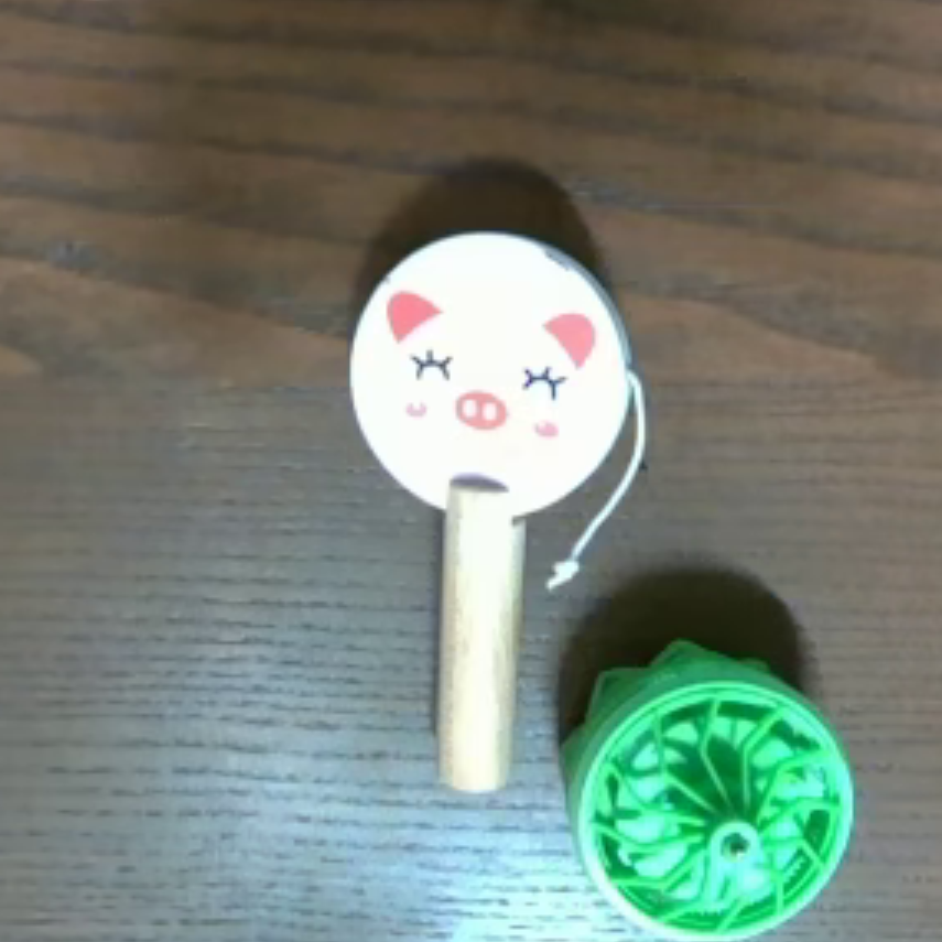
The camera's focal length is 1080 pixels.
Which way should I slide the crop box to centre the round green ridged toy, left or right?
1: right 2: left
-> 1
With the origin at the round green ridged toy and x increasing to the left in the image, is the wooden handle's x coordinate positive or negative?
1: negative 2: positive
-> 2
